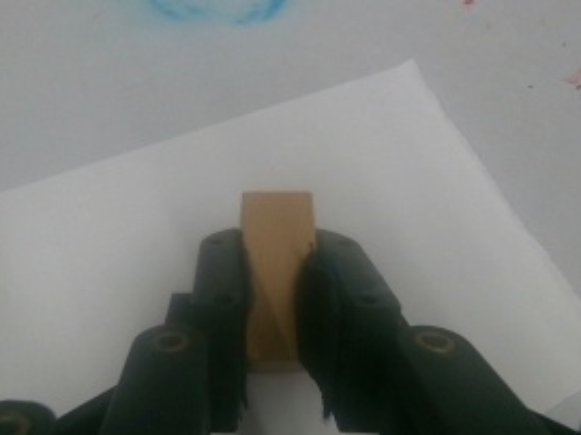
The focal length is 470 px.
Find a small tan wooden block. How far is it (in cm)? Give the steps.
Location: (277, 213)
Edge pixels: (277, 193), (277, 369)
Size in the image = 369 - 193 = 176 px
Real size ~ 3.5 cm
Depth = focal length * real size / size in the image = 470 * 3.5 / 176 = 9.3 cm
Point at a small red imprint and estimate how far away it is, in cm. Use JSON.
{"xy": [577, 80], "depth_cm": 14.5}
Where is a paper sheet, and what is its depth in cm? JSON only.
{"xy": [46, 264], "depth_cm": 11.3}
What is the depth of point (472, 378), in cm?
6.3
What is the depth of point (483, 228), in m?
0.12
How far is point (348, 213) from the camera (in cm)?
12.3
